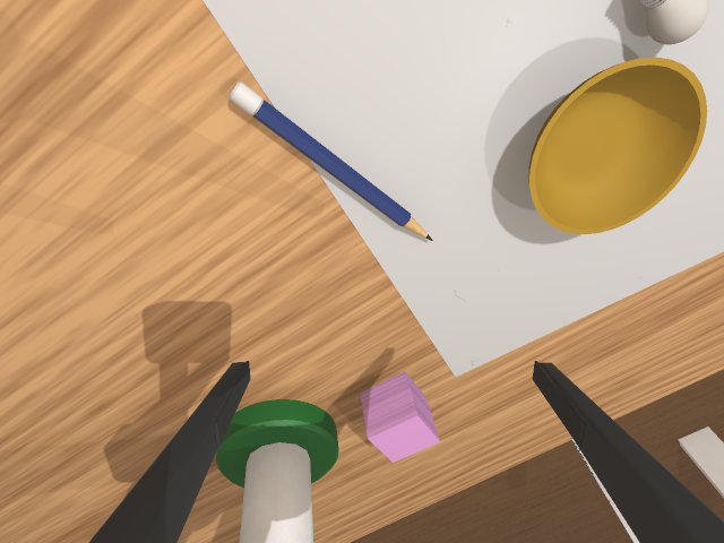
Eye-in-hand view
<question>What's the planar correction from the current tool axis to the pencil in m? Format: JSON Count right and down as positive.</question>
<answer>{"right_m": -0.030, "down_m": -0.070}</answer>
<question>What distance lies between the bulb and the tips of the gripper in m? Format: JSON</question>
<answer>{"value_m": 0.187}</answer>
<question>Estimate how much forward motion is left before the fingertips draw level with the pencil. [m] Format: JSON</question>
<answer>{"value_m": 0.074}</answer>
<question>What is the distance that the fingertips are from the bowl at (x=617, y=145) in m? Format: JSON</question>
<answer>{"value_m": 0.175}</answer>
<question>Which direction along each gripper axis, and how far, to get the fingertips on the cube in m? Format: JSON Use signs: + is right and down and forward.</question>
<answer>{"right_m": 0.014, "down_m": 0.100, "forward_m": 0.107}</answer>
